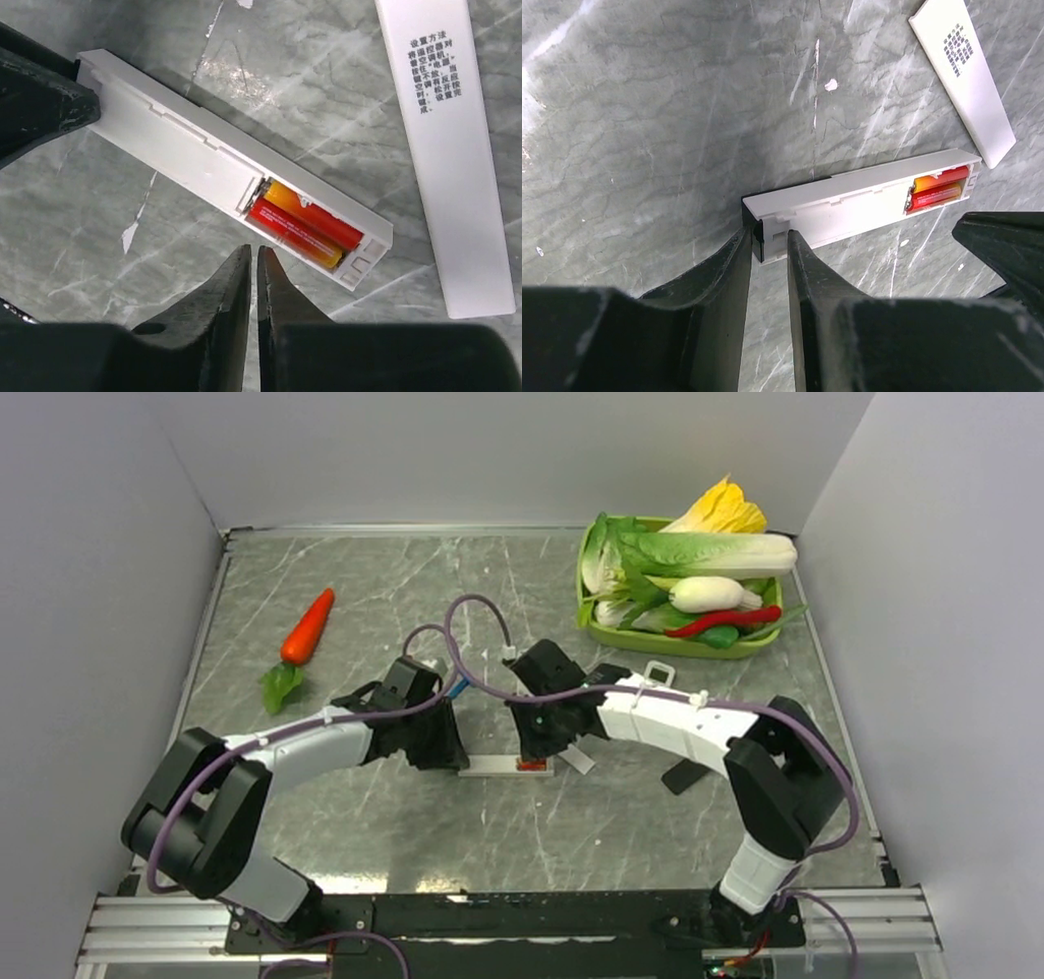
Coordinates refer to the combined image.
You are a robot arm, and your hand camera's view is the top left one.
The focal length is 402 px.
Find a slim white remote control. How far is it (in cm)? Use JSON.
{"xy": [179, 147], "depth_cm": 16.4}
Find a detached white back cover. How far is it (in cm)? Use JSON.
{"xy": [443, 138], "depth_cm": 15.6}
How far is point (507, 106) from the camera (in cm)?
14.8
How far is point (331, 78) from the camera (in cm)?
16.0
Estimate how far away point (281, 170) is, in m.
0.17
